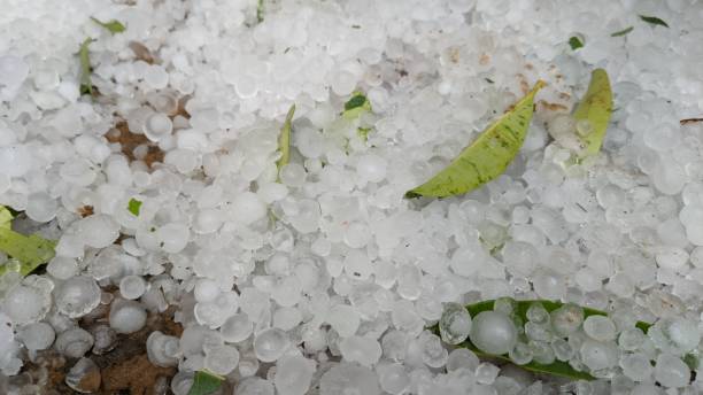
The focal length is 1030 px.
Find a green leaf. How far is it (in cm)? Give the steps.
Pixel: (522, 316)
Opposite edges: (434, 325), (646, 332)
Apparent size = √((646 - 434)² + (332 - 325)²) = 212 px
Actual size ≈ 7.8 cm
Distance from the camera = focal length · actual size / apparent size = 1030 · 7.8 / 212 = 37.9 cm
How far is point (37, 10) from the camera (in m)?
0.46
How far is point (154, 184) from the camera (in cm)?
41.6
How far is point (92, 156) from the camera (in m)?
0.42
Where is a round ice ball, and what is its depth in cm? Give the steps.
Pixel: (493, 332)
Opposite edges: (472, 323), (515, 342)
Apparent size = √((515 - 472)² + (342 - 323)²) = 47 px
Actual size ≈ 1.7 cm
Distance from the camera = focal length · actual size / apparent size = 1030 · 1.7 / 47 = 37.3 cm
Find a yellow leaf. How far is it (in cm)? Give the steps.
Pixel: (484, 153)
Opposite edges: (406, 196), (543, 85)
Apparent size = √((543 - 406)² + (196 - 85)²) = 176 px
Actual size ≈ 7.2 cm
Distance from the camera = focal length · actual size / apparent size = 1030 · 7.2 / 176 = 42.1 cm
